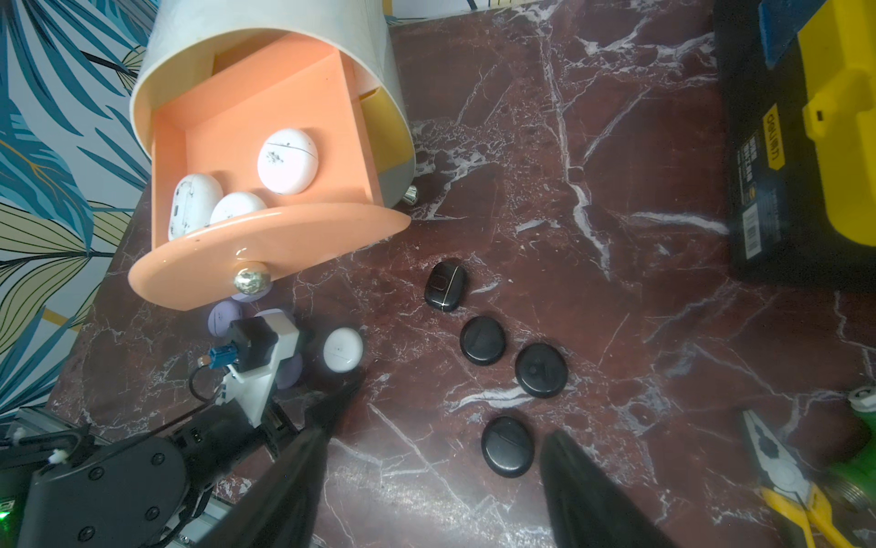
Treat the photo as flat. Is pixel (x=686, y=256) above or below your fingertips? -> above
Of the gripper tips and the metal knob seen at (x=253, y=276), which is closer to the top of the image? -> the metal knob seen at (x=253, y=276)
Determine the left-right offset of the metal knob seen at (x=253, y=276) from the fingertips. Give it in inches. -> left by 4.7 in
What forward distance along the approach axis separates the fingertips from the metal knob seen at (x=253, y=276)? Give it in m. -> 0.117 m
